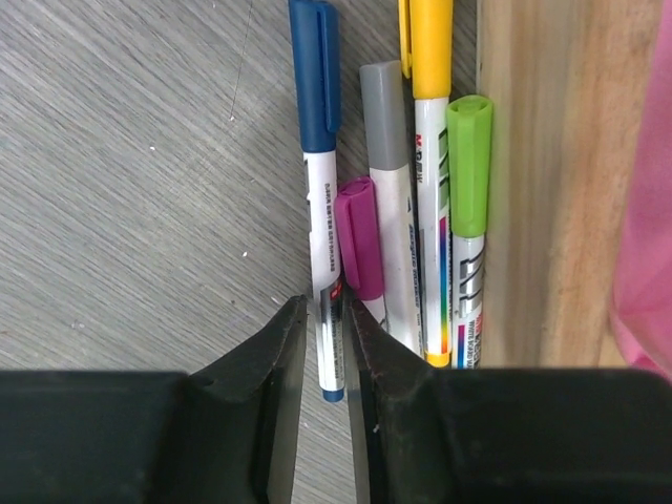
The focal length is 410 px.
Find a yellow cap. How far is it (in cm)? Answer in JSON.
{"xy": [425, 20], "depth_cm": 11.0}
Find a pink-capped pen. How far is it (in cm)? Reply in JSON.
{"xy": [355, 200], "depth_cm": 12.9}
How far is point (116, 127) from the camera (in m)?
0.13
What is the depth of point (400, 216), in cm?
13.2
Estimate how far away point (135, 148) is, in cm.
13.0
